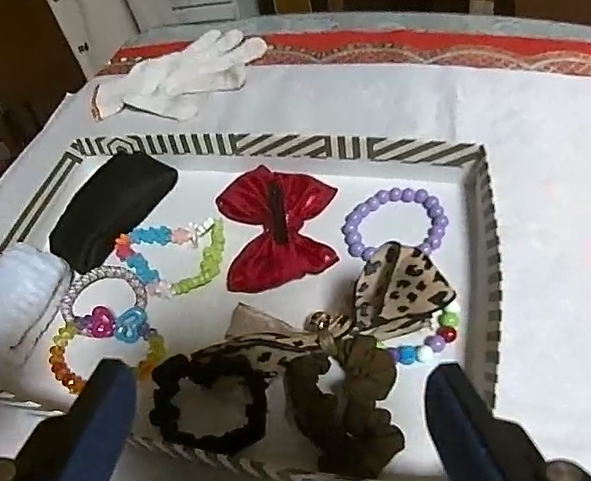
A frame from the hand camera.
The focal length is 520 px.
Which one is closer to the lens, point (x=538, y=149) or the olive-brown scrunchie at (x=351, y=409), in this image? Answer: The closer one is the olive-brown scrunchie at (x=351, y=409).
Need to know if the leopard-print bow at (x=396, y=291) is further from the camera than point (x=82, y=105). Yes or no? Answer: No.
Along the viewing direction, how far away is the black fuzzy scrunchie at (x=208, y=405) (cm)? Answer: 26.9cm.
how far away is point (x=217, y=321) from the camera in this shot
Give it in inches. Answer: Its depth is about 12.3in.
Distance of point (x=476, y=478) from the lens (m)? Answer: Point (x=476, y=478) sits about 0.085m away.
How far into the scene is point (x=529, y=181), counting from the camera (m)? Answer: Roughly 0.355m from the viewpoint.
